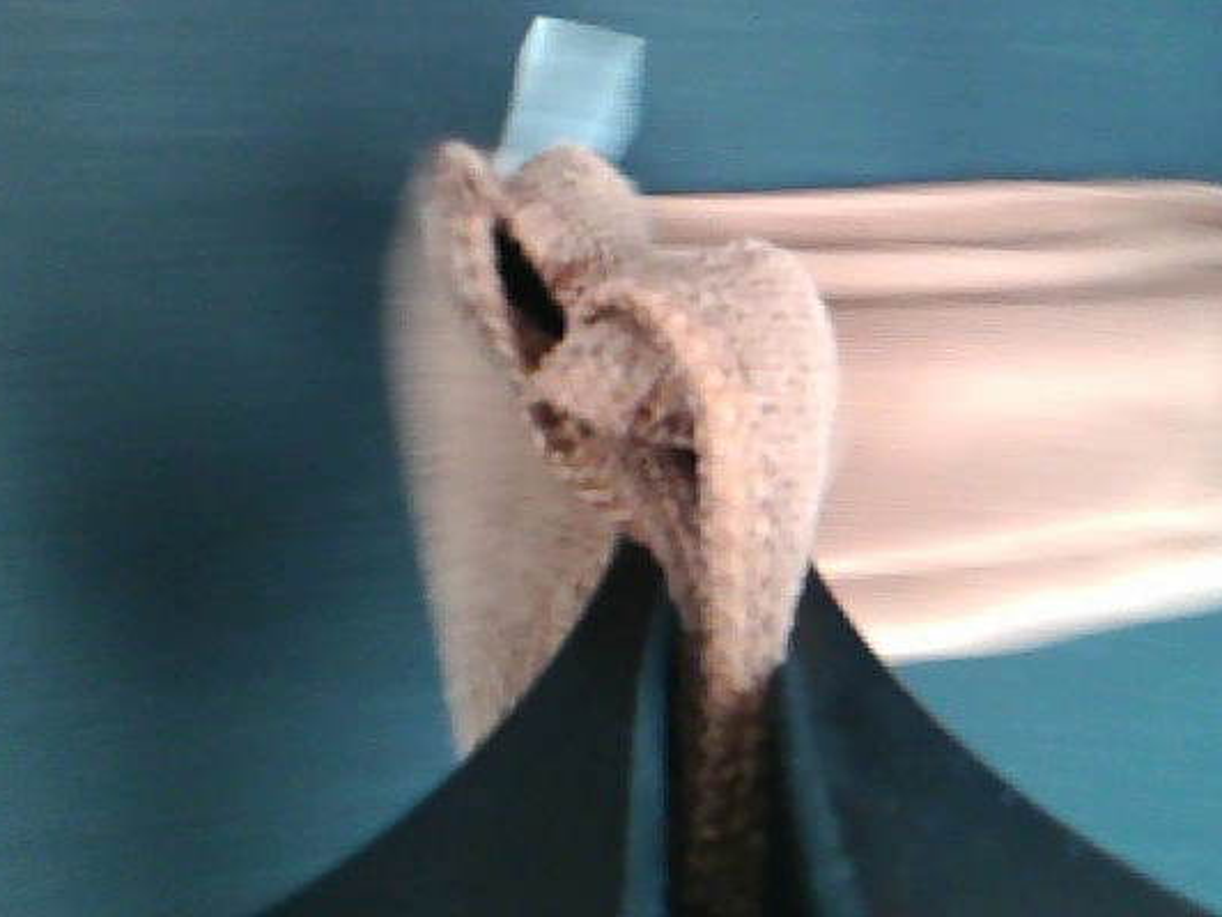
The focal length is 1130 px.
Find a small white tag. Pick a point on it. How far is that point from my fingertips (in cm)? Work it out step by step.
Where the fingertips would meet: at (702, 613), depth: about 12.1 cm
Small white tag: at (575, 93), depth: about 24.6 cm
Ahead = object depth - fingertip depth = 24.6 - 12.1 = 12.5 cm
Right of the fingertips: about -2.8 cm
Down from the fingertips: about -8.0 cm
Straight-line distance = sqrt(ahead^2 + right^2 + down^2) = sqrt(12.5^2 + (-2.8)^2 + (-8.0)^2) = 15.1 cm
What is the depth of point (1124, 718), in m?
0.29
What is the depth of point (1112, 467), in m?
0.29
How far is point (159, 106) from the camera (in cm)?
21.6
